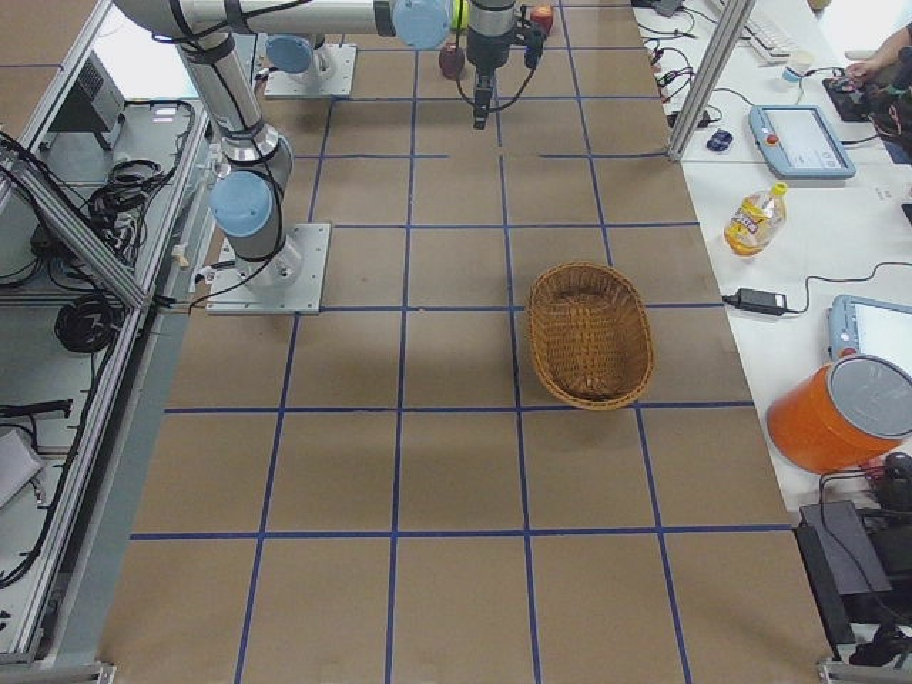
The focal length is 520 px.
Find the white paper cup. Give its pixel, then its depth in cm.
(798, 63), 162.7 cm
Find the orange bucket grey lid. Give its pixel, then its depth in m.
(847, 412), 0.917 m
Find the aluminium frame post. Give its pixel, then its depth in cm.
(731, 29), 109.7 cm
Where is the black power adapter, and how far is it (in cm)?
(770, 302), 125.2 cm
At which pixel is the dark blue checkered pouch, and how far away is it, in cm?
(720, 140), 152.1 cm
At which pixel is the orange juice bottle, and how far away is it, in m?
(757, 217), 1.264 m
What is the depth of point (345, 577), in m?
0.911
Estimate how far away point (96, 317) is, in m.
1.933
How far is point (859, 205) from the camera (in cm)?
142.2
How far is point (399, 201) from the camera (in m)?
1.343
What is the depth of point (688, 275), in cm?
121.9
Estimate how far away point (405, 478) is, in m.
0.997
